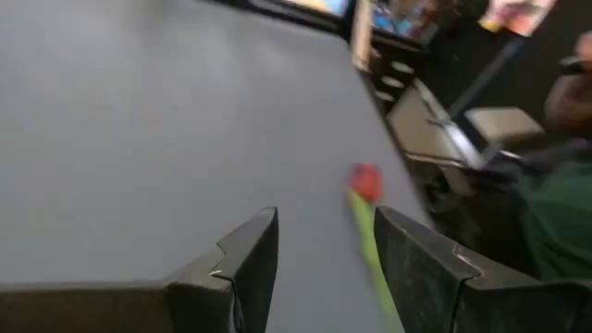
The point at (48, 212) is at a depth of 23 cm.
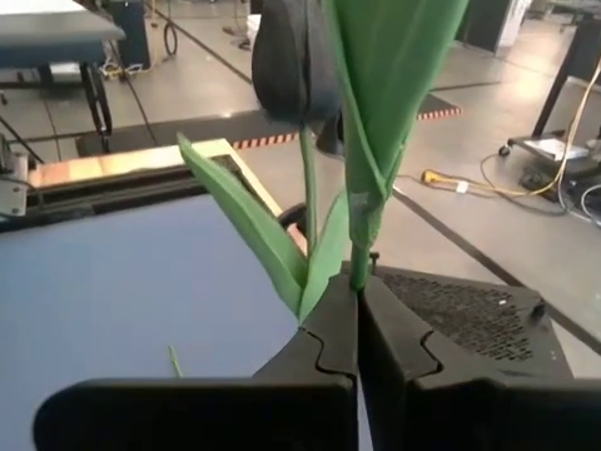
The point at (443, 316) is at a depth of 83 cm.
